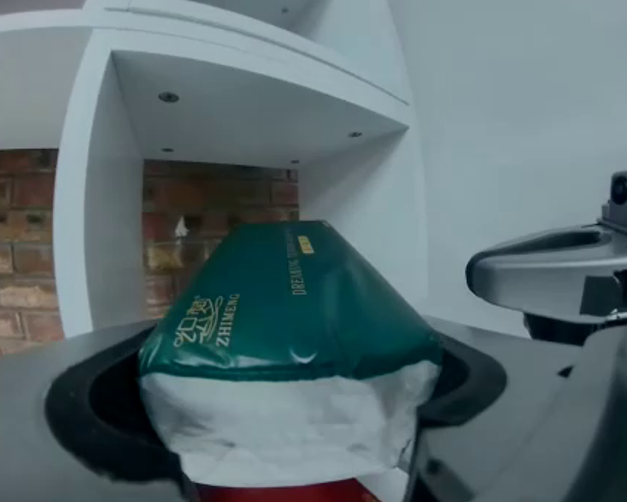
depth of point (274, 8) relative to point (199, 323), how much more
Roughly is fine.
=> ~8 inches.
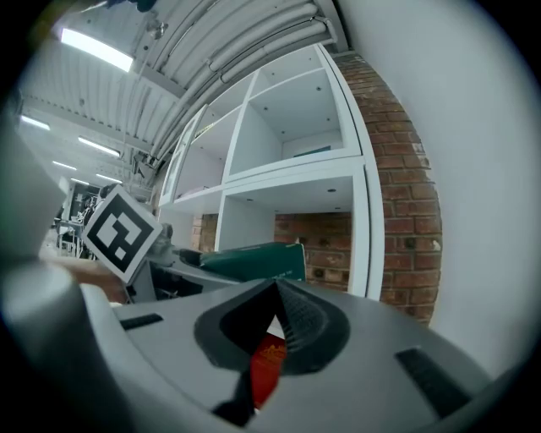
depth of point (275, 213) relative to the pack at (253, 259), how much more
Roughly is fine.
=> ~11 inches.
